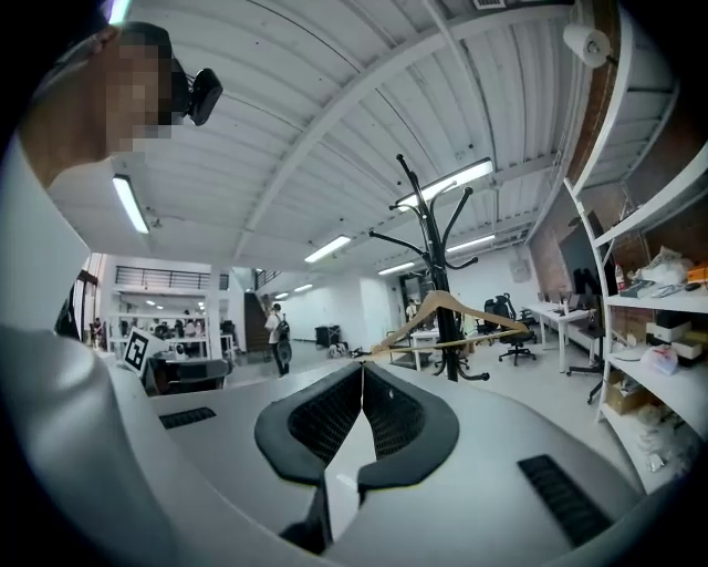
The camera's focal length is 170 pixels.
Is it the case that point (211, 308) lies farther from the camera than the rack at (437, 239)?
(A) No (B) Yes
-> (B) Yes
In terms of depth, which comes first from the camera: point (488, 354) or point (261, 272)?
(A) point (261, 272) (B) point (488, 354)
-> (B) point (488, 354)
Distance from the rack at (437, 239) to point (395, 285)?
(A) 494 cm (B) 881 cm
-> (A) 494 cm
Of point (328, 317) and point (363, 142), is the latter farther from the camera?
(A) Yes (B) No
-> (B) No
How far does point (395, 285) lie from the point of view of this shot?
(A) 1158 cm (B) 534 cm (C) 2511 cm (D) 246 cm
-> (B) 534 cm
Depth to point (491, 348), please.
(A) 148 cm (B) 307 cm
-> (B) 307 cm
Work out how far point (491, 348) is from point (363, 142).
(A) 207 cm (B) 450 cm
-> (B) 450 cm
